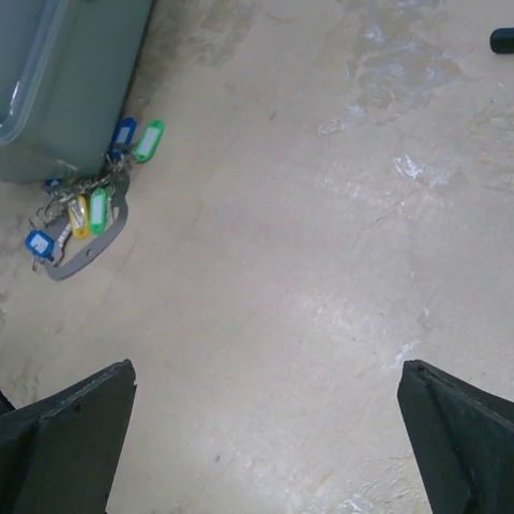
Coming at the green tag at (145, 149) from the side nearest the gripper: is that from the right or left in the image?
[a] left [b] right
b
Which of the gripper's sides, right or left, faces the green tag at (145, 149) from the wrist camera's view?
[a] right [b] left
b
